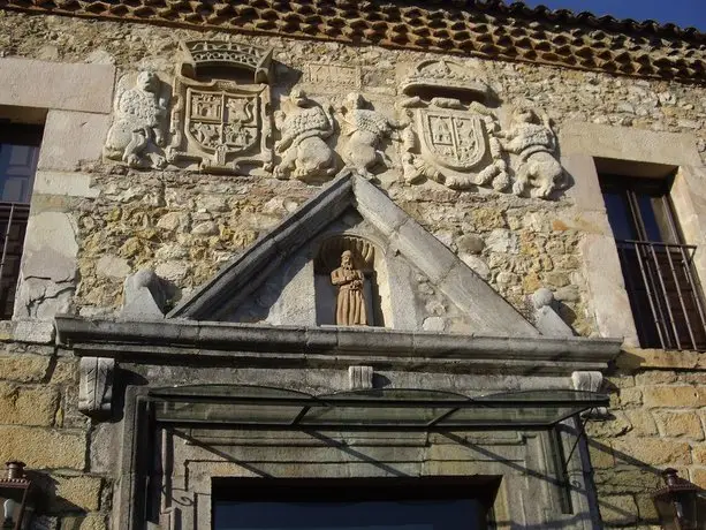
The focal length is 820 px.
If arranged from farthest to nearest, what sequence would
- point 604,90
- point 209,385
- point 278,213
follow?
1. point 604,90
2. point 278,213
3. point 209,385

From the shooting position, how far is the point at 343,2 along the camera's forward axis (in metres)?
6.25

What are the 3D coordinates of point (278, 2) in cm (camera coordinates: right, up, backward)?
(-56, 195, -614)

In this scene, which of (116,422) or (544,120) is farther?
(544,120)

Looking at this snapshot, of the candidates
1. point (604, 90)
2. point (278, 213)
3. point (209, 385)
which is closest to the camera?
point (209, 385)

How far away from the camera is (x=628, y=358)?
5066mm

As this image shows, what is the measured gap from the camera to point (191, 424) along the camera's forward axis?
4211mm

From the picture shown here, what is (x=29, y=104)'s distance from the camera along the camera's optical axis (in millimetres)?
5297

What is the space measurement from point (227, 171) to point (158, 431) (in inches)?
71.5

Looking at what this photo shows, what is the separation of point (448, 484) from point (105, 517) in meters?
1.79

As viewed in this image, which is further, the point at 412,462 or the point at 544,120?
the point at 544,120

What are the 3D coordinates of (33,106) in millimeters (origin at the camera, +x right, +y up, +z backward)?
(-2050, 1018, -5293)

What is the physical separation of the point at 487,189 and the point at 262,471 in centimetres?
255

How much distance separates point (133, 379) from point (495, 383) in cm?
201

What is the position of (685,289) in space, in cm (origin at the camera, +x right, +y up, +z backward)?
(232, -17, -575)

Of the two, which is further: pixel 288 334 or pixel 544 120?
pixel 544 120

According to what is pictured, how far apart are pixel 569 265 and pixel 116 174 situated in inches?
117

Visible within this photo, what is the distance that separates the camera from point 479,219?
5.50 m

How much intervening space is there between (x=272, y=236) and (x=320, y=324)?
1.97 feet

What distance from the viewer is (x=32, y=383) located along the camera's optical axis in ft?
14.0

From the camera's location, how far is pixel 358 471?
429 cm

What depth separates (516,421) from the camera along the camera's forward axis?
449 cm

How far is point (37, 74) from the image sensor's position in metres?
5.43
